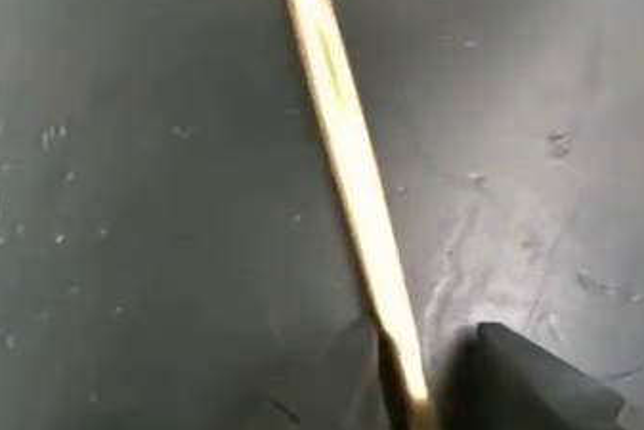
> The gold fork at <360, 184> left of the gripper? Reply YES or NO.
YES
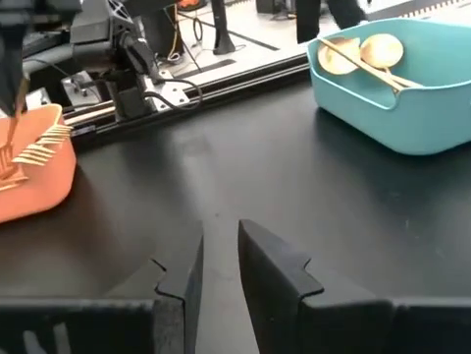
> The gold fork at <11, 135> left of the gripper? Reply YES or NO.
YES
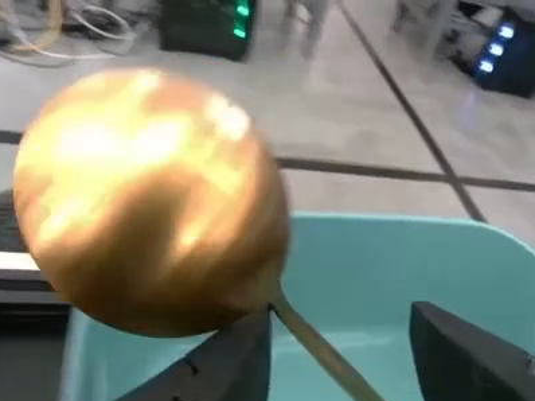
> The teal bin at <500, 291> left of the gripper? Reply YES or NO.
NO
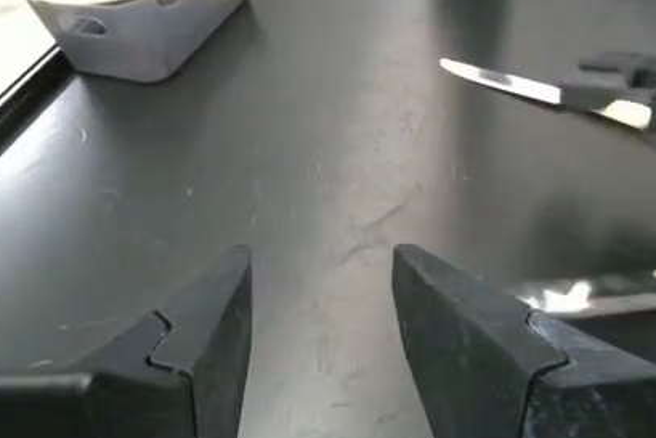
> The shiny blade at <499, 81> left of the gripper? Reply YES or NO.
NO
